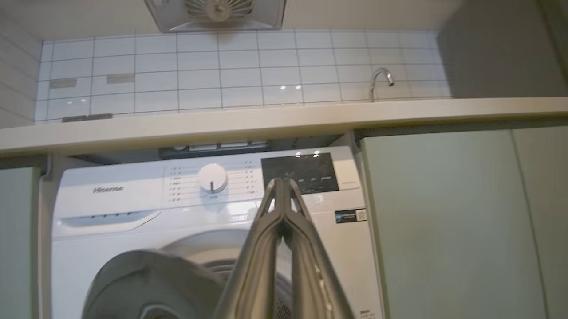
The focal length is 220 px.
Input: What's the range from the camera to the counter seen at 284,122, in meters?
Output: ~0.401 m
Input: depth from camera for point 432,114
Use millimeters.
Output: ~460 mm
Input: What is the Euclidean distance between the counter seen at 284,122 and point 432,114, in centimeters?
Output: ~32.7 cm
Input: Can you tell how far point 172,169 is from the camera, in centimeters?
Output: ~39.1 cm
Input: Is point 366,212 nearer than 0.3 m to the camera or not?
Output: nope
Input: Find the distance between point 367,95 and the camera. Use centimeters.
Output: ~67.1 cm
